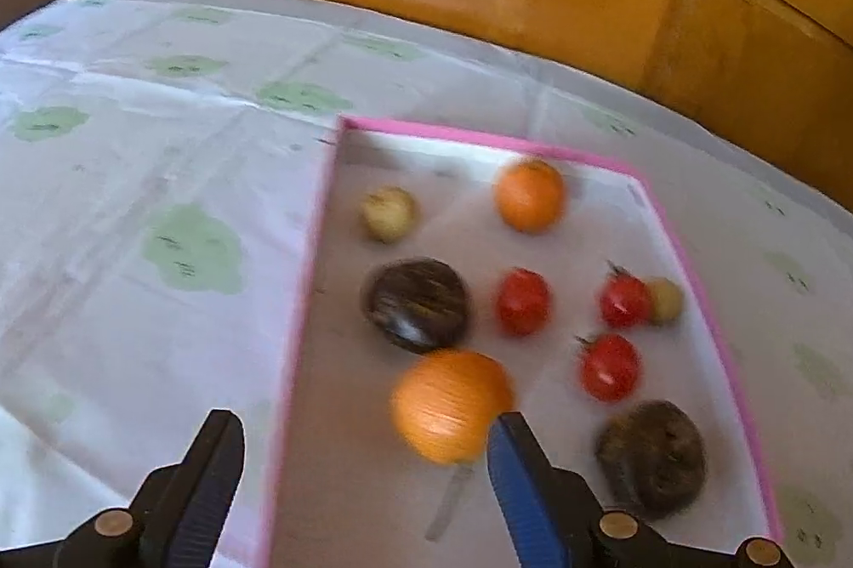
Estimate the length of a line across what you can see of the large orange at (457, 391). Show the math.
True size: about 3.8 cm
Edges: (415, 450), (484, 355)
Apparent size = sqrt((484 - 415)^2 + (450 - 355)^2) = 117 px
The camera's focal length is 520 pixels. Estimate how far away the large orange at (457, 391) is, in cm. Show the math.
Distance = focal length * true size / apparent size = 520 * 3.8 / 117 = 16.9 cm
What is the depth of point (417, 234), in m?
0.259
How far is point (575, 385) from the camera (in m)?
0.209
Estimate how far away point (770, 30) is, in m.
0.350
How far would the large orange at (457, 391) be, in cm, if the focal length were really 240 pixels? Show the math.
Distance = focal length * true size / apparent size = 240 * 3.8 / 117 = 7.8 cm
